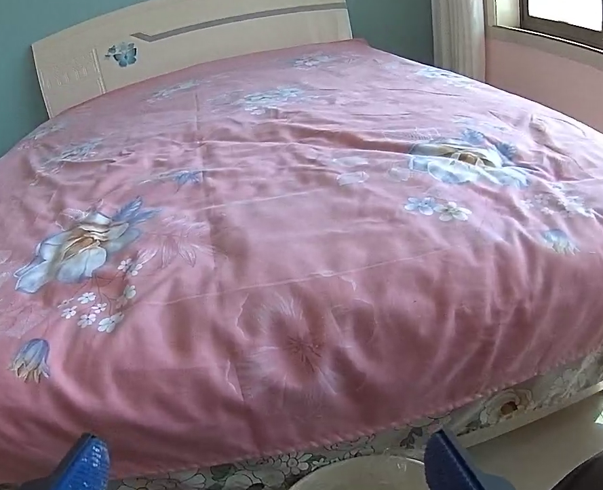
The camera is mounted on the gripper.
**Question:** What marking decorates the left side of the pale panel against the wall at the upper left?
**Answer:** A blue flower

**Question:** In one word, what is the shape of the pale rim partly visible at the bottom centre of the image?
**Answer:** Round

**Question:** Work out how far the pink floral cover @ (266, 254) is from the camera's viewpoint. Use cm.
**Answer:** approx. 45.0 cm

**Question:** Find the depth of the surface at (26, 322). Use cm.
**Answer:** approx. 40.1 cm

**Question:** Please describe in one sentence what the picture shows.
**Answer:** The picture shows a bed with a pale headboard and a pink floral cover, seen from above two blue gripper fingers in a room with a window.

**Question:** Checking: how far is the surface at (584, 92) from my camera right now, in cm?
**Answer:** approx. 137.4 cm

